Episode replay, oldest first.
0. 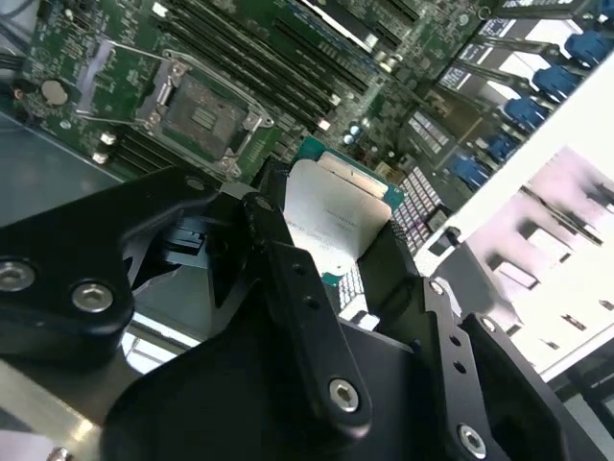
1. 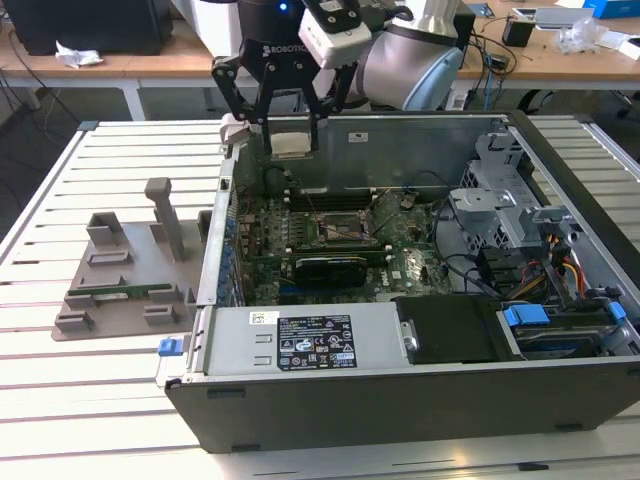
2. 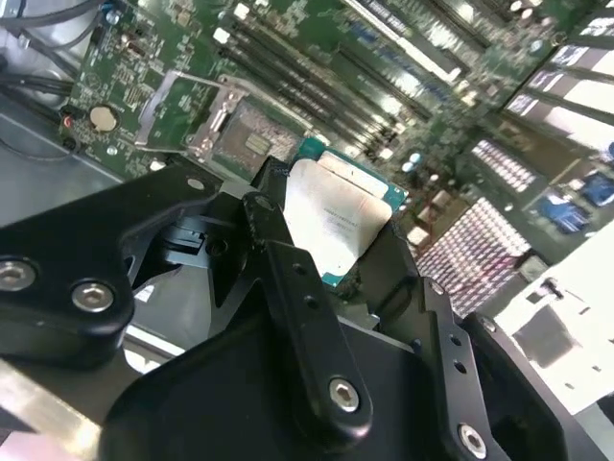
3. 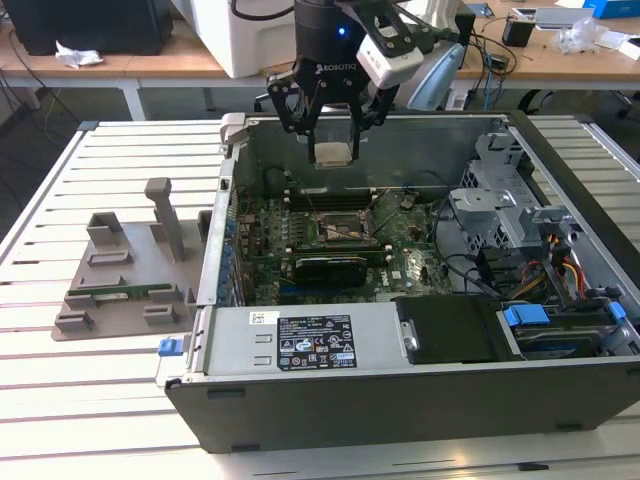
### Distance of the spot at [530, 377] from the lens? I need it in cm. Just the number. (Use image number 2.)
9.7

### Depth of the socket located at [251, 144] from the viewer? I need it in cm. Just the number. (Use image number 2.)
31.4

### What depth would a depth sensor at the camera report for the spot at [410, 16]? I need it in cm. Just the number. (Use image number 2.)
26.7

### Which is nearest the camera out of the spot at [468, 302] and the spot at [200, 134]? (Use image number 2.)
spot at [468, 302]

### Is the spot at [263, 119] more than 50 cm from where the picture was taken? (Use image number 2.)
No

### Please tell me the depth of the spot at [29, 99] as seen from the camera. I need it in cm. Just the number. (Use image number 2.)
31.4

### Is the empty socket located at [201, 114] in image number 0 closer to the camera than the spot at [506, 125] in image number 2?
No

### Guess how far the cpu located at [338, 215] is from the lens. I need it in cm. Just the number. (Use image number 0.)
14.8

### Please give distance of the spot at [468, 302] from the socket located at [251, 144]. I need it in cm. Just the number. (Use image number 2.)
20.2

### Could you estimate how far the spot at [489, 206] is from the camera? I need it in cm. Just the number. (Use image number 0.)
20.0

